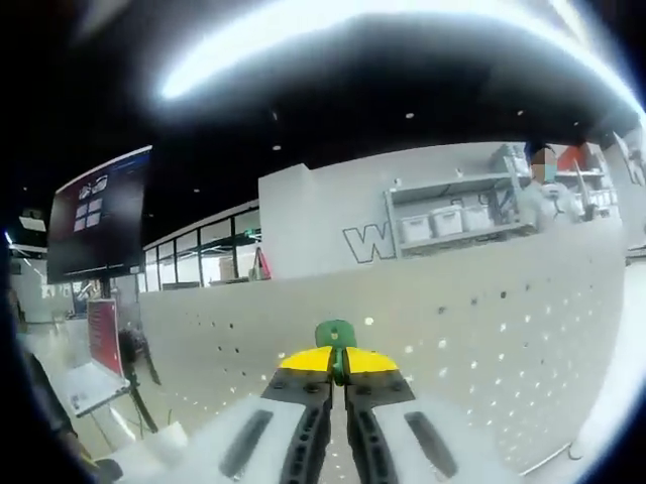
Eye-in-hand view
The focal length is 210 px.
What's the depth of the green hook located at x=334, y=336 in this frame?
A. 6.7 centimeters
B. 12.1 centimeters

B.

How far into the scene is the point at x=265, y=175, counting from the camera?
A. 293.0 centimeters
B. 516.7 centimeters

A.

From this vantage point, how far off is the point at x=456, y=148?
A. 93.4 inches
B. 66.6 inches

A.

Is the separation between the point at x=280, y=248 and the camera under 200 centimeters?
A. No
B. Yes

A.

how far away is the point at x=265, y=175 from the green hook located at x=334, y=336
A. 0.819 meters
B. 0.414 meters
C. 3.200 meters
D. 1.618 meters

C.

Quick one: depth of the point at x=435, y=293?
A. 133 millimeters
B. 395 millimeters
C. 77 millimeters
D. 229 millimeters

A.

